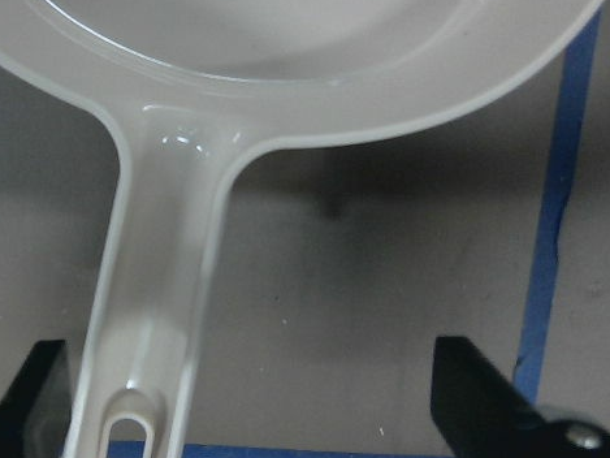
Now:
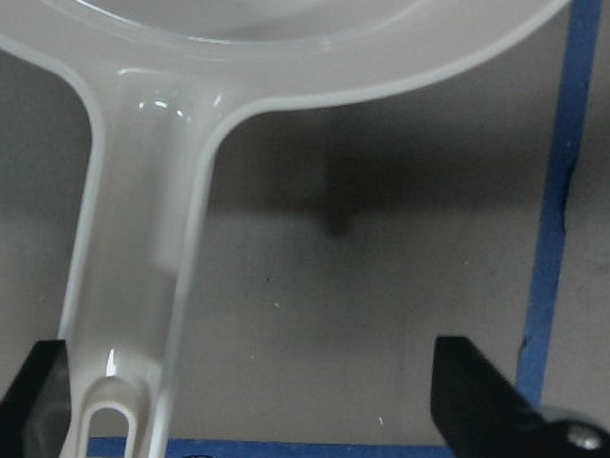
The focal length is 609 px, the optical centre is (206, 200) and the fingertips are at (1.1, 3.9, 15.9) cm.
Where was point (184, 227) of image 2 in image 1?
[201, 255]
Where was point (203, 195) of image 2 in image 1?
[220, 226]
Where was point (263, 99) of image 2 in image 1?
[276, 137]
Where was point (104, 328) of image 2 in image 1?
[126, 343]
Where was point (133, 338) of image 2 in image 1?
[152, 355]
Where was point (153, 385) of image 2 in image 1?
[170, 397]
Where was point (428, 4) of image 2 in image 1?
[432, 47]
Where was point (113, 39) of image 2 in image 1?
[139, 77]
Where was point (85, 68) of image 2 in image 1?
[113, 105]
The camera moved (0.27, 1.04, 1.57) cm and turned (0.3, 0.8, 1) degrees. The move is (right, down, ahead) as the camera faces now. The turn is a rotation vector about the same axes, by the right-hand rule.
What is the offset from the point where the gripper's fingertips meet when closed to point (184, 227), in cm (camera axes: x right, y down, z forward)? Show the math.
Match in image 1: (201, 255)
Lens distortion: small
With the camera's turn undone = (201, 255) rotated by (-0.3, -0.8, -1) degrees = (193, 258)
Shift in y = 258 - 227 = 31 px
Pixels from centre = 258 - 200 = 58 px
Depth = (focal length * move down - pixels from centre * move ahead) / shift = (609 * 1.04 - 58 * 1.57) / 31 = (633.36 - 91.06) / 31 = 542.3 / 31 = 17.5 cm
Right of the camera = (x - centre x) * depth / focal length = (184 - 206) * 17.5 / 609 = -0.6 cm
Down from the camera = (y - centre y) * depth / focal length = (227 - 200) * 17.5 / 609 = 0.8 cm
Offset = (right, down, depth) - fingertips = (-0.6, 0.8, 17.5) - (1.1, 3.9, 15.9) = (-1.7, -3.1, 1.6) cm
Is that point where the fingertips would close? no
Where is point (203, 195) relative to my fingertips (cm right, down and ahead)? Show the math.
Match in image 1: (220, 226)
Lens distortion: small
With the camera's turn undone = (220, 226) rotated by (-0.3, -0.8, -1) degrees = (212, 229)
Shift in y = 229 - 195 = 34 px
Pixels from centre = 229 - 200 = 29 px
Depth = (focal length * move down - pixels from centre * move ahead) / shift = (609 * 1.04 - 29 * 1.57) / 34 = (633.36 - 45.53) / 34 = 587.83 / 34 = 17.3 cm
Right of the camera = (x - centre x) * depth / focal length = (203 - 206) * 17.3 / 609 = -0.1 cm
Down from the camera = (y - centre y) * depth / focal length = (195 - 200) * 17.3 / 609 = -0.1 cm
Offset = (right, down, depth) - fingertips = (-0.1, -0.1, 17.3) - (1.1, 3.9, 15.9) = (-1.2, -4.0, 1.4) cm
Is that point where the fingertips would close? no
